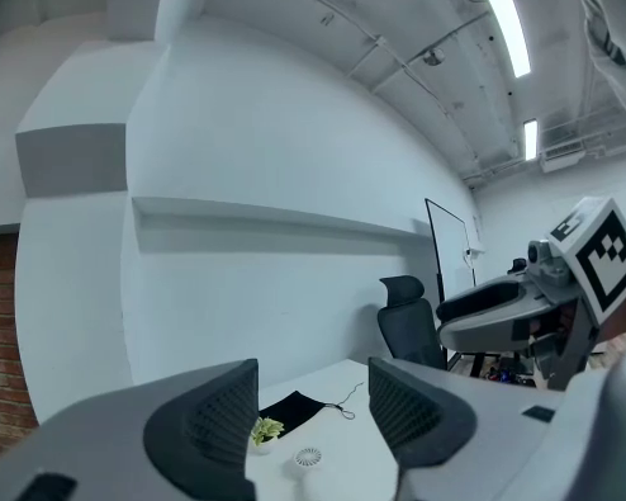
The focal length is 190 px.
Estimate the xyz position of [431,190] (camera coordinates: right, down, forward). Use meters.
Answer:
(1.270, -0.660, 1.841)

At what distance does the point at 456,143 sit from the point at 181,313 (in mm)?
3745

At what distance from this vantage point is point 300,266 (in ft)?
3.037

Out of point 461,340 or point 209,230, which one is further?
point 209,230

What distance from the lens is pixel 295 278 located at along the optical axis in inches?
35.34

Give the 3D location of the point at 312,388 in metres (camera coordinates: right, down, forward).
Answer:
(-0.003, 0.517, 0.612)

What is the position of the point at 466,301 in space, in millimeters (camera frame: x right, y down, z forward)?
(172, 54, 174)

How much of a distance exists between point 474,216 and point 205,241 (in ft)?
14.737

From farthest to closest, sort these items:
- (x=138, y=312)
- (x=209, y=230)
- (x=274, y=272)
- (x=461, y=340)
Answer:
(x=274, y=272), (x=209, y=230), (x=138, y=312), (x=461, y=340)

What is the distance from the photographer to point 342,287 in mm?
1041

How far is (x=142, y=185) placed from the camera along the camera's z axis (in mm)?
487

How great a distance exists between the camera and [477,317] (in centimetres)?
12.6

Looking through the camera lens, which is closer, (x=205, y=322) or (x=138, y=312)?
(x=138, y=312)

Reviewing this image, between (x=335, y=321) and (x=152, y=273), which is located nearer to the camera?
(x=152, y=273)

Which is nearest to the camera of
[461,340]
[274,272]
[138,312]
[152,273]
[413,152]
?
[461,340]

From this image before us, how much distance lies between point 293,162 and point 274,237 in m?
0.360

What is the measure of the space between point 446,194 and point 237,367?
9.505ft

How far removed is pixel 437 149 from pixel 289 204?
3.066 metres

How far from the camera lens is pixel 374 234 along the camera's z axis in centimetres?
128.9

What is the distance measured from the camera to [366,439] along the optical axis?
0.323 m

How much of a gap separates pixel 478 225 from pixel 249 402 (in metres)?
4.721

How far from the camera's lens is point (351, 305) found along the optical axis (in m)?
1.046

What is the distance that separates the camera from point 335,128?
111.9 cm
